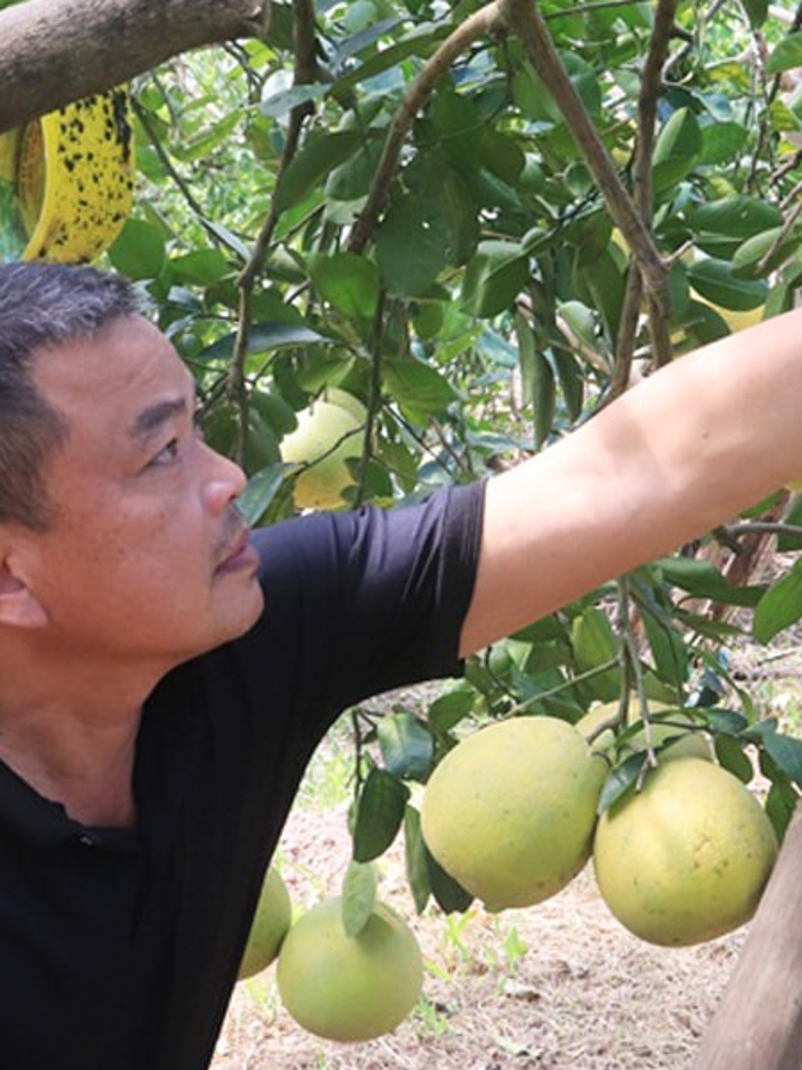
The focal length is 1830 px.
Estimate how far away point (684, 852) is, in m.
1.446
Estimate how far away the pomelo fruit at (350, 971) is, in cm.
179.6
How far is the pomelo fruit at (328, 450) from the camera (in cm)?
209.0
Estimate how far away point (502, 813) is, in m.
1.475
